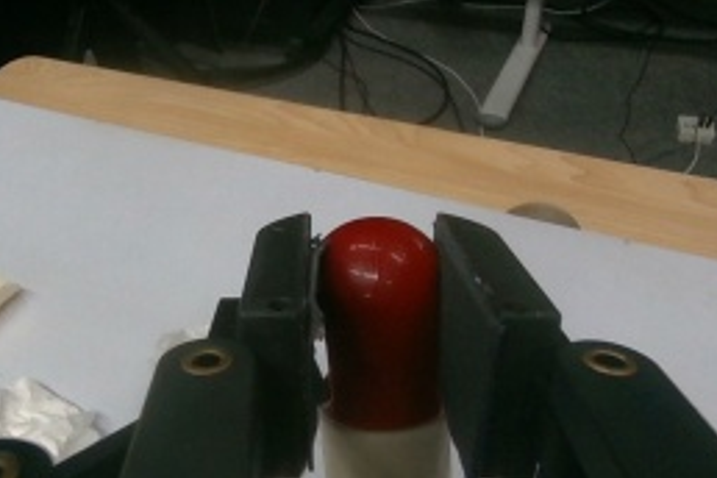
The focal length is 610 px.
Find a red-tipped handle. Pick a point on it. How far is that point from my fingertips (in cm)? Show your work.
Where the fingertips would meet: pixel (360, 271), depth ≈ 11.2 cm
Red-tipped handle: pixel (376, 268), depth ≈ 9.1 cm
Forward = object depth - fingertip depth = 9.1 - 11.2 = -2.1 cm
Right of the fingertips ≈ 0.1 cm
Down from the fingertips ≈ -0.2 cm
Straight-line distance = sqrt(forward^2 + right^2 + down^2) = sqrt((-2.1)^2 + 0.1^2 + (-0.2)^2) = 2.1 cm
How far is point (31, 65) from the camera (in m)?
0.62
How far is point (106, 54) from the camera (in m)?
1.55
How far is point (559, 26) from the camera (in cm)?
175.6
